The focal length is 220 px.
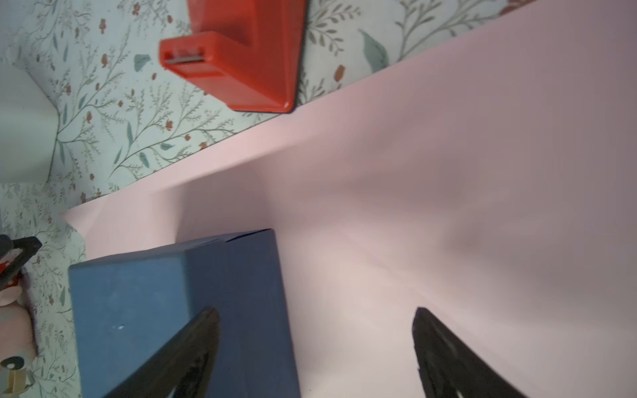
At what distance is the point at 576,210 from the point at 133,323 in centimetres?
23.4

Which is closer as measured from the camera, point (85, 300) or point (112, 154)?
point (85, 300)

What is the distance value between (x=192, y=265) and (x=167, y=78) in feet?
0.689

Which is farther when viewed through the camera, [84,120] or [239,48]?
[84,120]

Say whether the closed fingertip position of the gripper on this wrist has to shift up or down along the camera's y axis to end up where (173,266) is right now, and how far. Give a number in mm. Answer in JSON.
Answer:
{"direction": "up", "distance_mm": 18}

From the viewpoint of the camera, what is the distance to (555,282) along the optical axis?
0.109m

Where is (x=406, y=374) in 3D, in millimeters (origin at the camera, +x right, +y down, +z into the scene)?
(56, 104, 138)

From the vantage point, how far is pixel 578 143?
4.09 inches

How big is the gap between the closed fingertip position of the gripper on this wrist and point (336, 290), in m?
0.063

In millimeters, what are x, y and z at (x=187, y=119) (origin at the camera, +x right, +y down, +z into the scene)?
(-125, -69, 218)

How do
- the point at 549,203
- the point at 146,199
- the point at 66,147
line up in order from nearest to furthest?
the point at 549,203, the point at 146,199, the point at 66,147

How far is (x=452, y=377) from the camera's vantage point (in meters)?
0.070

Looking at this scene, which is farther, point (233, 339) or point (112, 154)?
point (112, 154)

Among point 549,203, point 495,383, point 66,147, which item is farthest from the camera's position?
point 66,147

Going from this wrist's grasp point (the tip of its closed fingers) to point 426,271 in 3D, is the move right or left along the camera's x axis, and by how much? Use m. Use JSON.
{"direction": "right", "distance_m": 0.065}

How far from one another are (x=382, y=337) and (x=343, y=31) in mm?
188

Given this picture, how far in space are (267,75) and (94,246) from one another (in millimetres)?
351

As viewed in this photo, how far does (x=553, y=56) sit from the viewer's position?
106 millimetres

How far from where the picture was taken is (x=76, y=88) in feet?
1.034

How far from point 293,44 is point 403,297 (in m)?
0.166

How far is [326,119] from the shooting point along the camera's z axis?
155 mm

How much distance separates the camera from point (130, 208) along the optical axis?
264mm

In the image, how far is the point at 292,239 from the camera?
6.67 inches

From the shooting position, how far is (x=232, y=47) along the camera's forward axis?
11.3 centimetres

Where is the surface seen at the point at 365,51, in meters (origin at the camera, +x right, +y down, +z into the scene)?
(0.032, -0.085, 0.142)

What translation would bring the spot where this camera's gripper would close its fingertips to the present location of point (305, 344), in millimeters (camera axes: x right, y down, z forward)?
(-8, 54, 72)

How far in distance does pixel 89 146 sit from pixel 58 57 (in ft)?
0.518
